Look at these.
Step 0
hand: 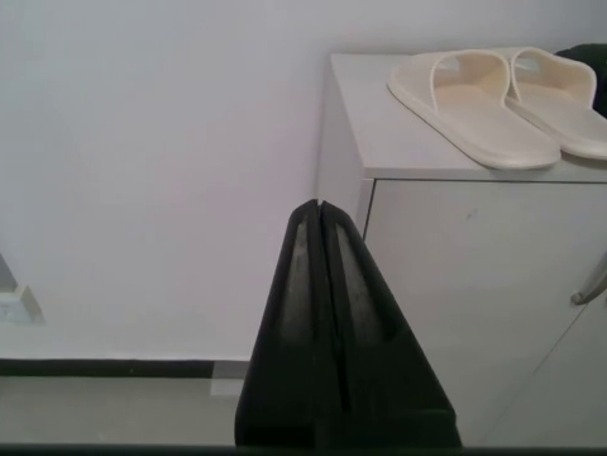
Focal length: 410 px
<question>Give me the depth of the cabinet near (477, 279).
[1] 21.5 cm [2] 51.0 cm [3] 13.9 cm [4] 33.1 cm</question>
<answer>[4] 33.1 cm</answer>
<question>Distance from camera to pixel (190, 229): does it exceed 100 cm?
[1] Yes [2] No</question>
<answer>[2] No</answer>
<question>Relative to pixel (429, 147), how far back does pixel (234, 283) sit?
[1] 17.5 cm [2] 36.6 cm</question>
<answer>[2] 36.6 cm</answer>
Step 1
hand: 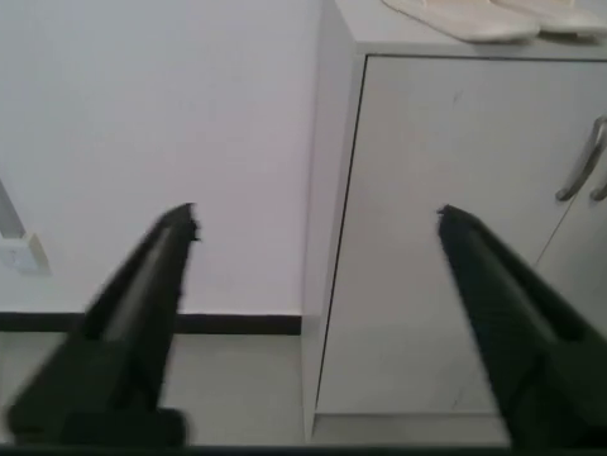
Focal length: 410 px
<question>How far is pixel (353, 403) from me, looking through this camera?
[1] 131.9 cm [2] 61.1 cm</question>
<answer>[2] 61.1 cm</answer>
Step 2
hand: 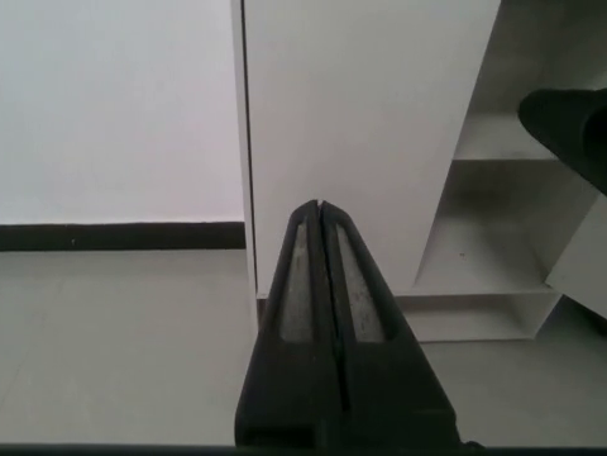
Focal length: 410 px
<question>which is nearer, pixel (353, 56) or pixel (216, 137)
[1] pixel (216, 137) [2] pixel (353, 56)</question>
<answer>[2] pixel (353, 56)</answer>
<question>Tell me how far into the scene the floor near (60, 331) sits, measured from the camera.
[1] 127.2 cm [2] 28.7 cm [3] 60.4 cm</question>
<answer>[3] 60.4 cm</answer>
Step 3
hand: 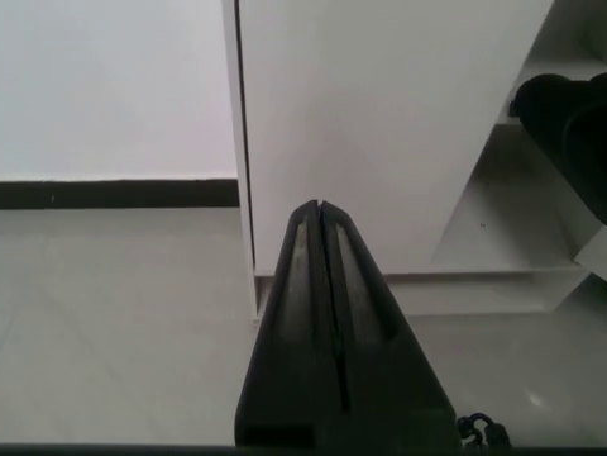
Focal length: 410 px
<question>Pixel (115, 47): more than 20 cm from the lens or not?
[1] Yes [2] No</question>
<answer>[1] Yes</answer>
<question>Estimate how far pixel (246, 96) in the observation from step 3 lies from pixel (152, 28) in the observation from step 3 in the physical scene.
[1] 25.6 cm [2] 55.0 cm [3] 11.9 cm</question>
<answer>[1] 25.6 cm</answer>
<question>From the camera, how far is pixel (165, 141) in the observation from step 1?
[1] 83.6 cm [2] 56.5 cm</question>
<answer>[2] 56.5 cm</answer>
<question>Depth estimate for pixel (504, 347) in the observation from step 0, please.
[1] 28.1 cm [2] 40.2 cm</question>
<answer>[2] 40.2 cm</answer>
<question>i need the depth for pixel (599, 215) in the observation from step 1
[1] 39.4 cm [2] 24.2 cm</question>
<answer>[1] 39.4 cm</answer>
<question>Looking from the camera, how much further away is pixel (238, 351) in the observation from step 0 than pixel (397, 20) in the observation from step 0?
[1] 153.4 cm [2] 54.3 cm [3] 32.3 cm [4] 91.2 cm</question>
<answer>[3] 32.3 cm</answer>
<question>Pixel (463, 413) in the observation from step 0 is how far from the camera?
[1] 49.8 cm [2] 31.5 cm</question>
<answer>[1] 49.8 cm</answer>
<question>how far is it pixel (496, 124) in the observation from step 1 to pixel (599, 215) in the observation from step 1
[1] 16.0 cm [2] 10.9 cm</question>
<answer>[1] 16.0 cm</answer>
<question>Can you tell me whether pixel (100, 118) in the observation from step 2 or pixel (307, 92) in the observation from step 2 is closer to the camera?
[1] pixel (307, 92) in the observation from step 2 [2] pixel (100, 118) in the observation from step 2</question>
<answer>[1] pixel (307, 92) in the observation from step 2</answer>
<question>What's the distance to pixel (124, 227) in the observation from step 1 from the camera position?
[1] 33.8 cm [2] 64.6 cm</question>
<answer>[2] 64.6 cm</answer>
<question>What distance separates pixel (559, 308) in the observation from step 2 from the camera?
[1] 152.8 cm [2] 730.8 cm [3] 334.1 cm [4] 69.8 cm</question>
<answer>[4] 69.8 cm</answer>
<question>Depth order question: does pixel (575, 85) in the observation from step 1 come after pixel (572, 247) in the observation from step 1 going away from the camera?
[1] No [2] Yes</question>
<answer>[1] No</answer>
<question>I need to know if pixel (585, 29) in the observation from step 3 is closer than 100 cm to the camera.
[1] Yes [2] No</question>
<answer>[1] Yes</answer>
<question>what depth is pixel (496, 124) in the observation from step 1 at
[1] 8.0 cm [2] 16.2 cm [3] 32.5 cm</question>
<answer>[3] 32.5 cm</answer>
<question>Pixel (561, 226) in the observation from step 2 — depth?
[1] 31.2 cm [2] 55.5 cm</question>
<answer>[2] 55.5 cm</answer>
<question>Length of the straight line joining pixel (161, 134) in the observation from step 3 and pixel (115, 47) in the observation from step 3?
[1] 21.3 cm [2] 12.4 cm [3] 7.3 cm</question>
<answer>[2] 12.4 cm</answer>
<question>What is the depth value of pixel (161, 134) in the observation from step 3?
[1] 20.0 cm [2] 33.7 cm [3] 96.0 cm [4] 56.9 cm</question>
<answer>[4] 56.9 cm</answer>
